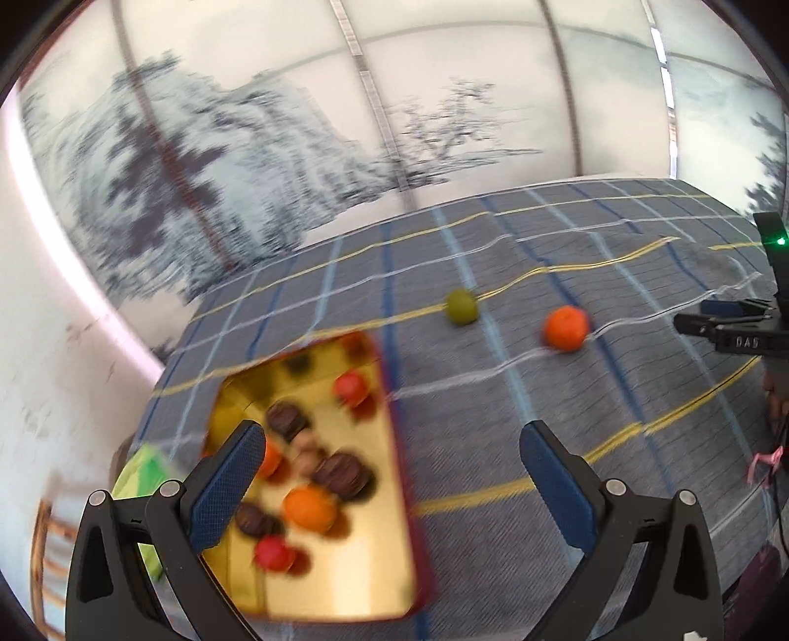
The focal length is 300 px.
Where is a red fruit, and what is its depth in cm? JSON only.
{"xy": [272, 552], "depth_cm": 16.6}
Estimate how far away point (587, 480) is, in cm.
6.5
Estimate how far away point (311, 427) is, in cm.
27.8
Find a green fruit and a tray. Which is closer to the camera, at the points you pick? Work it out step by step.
Green fruit: at (461, 303), depth ≈ 30.3 cm
Tray: at (368, 570), depth ≈ 16.7 cm
Compare the depths: 16.7 < 30.3
Closer to the camera: tray
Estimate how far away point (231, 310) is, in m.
0.534
